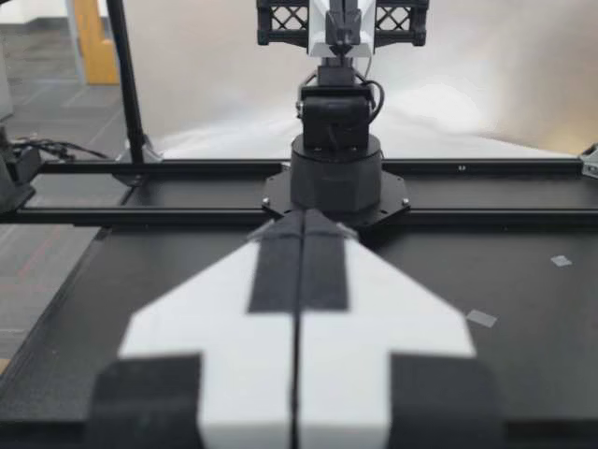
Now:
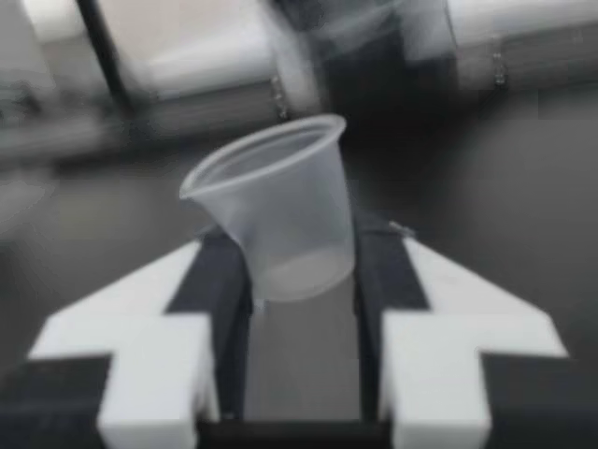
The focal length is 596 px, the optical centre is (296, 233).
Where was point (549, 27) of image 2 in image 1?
[445, 204]
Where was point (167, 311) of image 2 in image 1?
moved
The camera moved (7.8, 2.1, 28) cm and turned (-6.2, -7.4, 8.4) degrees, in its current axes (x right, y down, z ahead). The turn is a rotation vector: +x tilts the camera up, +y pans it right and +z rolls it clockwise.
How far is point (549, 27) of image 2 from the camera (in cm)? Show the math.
In image 1: (445, 204)
Lens distortion: small
With the camera's turn undone = (445, 204) rotated by (6.2, 7.4, -8.4) degrees = (521, 108)
Disparity in y = 108 - 27 = 81 px
Pixels from centre = 108 - 233 = -125 px
Depth = (focal length * move down - pixels from centre * move ahead) / disparity = (596 * 2.1 - (-125) * 28) / 81 = (1251.6 - (-3500)) / 81 = 4751.6 / 81 = 58.7 cm
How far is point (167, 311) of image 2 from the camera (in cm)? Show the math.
In image 1: it moved, so can't triangulate
Depth: about 7.2 cm
